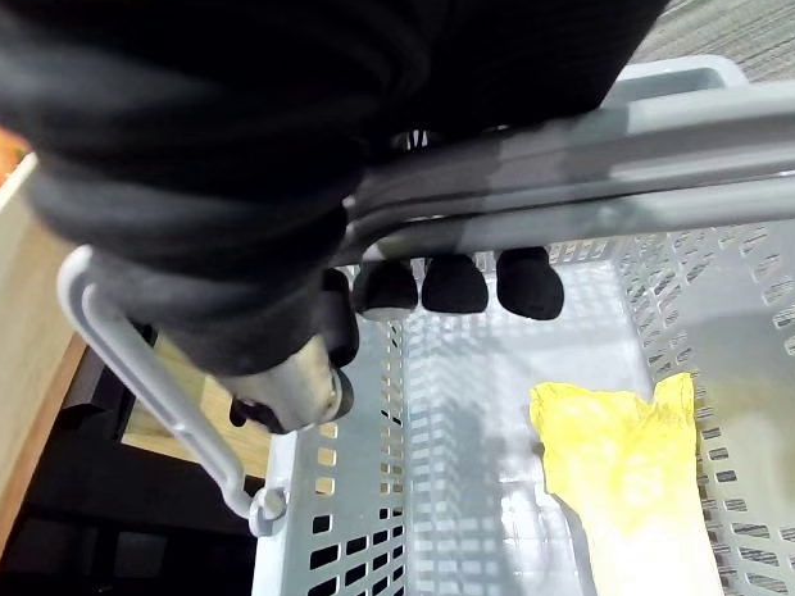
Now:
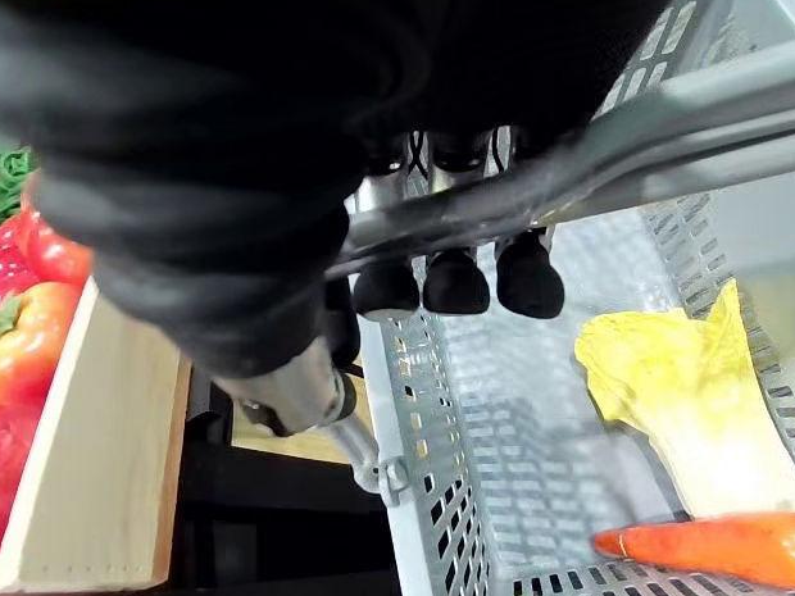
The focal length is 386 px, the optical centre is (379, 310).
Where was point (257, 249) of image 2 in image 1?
on the gripper
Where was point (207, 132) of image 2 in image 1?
on the gripper
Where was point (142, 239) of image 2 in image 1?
on the gripper
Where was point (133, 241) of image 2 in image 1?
on the gripper
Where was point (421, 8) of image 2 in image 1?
on the gripper
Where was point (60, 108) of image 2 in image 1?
on the gripper
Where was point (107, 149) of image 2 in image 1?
on the gripper
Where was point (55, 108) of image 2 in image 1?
on the gripper
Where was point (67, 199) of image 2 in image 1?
on the gripper
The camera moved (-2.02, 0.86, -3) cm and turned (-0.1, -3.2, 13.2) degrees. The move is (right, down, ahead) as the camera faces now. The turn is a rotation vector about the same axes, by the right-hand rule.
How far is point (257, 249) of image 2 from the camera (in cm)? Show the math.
In image 1: it moves with the camera, so can't triangulate
Depth ~ 5.5 cm
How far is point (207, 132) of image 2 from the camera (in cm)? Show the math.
In image 1: it moves with the camera, so can't triangulate
Depth ~ 4.4 cm
